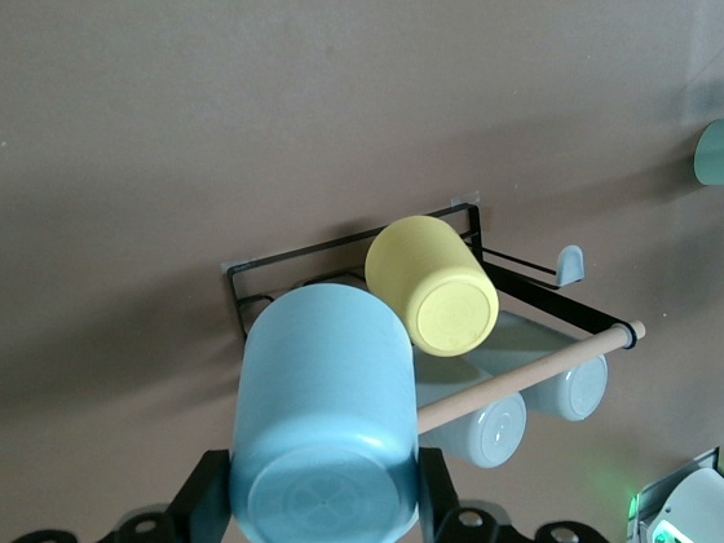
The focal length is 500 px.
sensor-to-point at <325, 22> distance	0.374 m
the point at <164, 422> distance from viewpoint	0.400 m
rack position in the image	<326, 259>
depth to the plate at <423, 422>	No plate in this image
